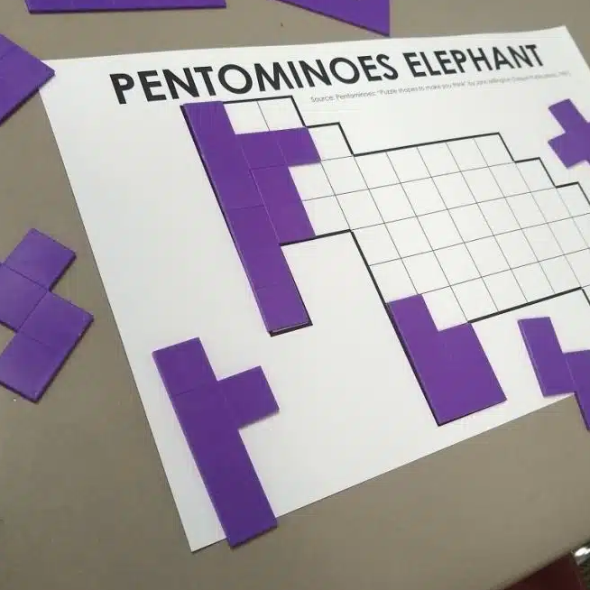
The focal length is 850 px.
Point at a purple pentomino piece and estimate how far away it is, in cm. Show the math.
Location: (220, 433)
Endpoints: (188, 341), (253, 537)
Apparent size = √((253 − 188)² + (537 − 341)²) = 206 px
Physical size ≈ 7.6 cm
Depth = focal length × physical size / apparent size = 850 × 7.6 / 206 = 31.4 cm
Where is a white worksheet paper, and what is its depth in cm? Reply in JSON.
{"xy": [330, 271], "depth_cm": 35.6}
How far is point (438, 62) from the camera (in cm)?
44.4
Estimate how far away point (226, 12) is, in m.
0.407
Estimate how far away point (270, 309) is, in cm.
33.8
